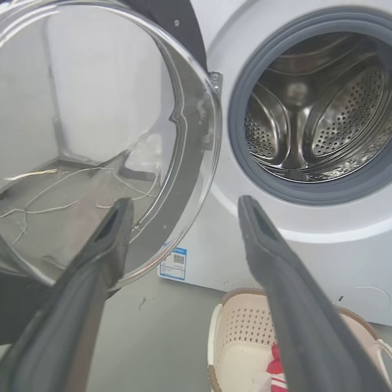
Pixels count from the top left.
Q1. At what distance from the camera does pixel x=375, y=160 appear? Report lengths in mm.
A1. 515 mm

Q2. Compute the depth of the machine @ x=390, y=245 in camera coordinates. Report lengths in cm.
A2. 53.6 cm

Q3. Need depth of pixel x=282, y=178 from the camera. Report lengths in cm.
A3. 56.8 cm

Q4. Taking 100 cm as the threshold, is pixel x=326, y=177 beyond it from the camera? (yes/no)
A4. No

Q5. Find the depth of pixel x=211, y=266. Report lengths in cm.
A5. 67.0 cm

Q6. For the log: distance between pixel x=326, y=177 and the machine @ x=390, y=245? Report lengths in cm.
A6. 18.2 cm

